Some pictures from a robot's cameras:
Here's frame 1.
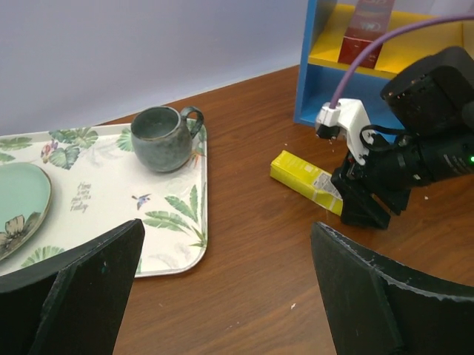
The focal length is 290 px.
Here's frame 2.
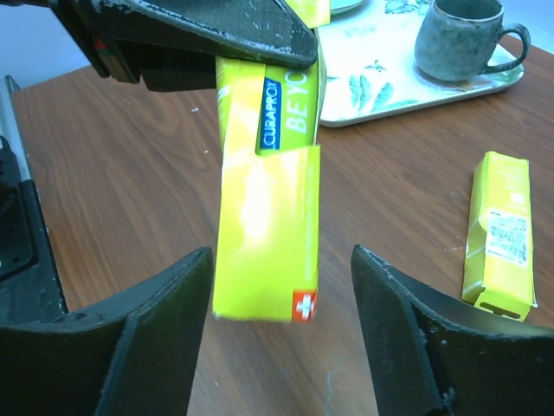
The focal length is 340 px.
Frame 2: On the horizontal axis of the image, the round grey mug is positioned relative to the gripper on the right.
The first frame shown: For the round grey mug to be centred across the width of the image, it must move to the right.
